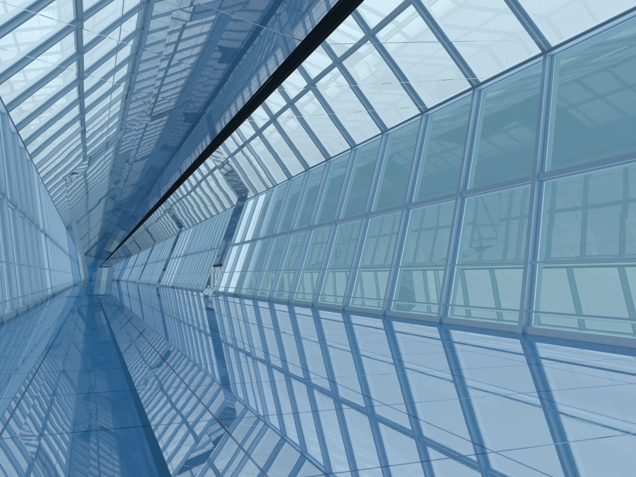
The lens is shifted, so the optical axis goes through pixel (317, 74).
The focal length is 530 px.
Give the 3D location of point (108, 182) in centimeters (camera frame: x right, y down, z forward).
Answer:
(-775, 398, 1943)

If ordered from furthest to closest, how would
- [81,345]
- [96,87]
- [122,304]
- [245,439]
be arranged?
[122,304] → [96,87] → [81,345] → [245,439]

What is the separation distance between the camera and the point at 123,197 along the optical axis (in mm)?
22117

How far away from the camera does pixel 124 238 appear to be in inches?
1654

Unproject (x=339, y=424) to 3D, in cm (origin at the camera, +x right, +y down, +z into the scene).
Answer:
(11, 179, 269)

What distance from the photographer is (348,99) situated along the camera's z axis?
10089 mm

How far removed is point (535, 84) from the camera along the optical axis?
51813mm

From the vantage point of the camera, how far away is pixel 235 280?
71.4ft

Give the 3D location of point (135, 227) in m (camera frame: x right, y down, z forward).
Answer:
(-11.67, 9.75, 33.66)

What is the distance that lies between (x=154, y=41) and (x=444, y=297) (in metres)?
6.55

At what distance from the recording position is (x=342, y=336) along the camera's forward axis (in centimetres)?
679

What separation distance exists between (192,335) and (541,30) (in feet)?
21.5

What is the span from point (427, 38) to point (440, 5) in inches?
45.3

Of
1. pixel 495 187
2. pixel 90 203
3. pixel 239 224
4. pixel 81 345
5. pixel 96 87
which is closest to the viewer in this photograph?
pixel 81 345

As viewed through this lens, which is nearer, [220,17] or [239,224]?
[220,17]

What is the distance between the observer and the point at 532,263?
776cm

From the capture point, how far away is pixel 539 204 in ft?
26.8

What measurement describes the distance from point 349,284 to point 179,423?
10.7 m

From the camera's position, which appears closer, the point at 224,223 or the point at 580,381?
the point at 580,381

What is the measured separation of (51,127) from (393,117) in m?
8.72

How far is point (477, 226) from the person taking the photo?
139 feet

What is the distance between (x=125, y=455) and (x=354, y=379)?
2.12m

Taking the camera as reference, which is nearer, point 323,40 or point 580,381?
point 580,381
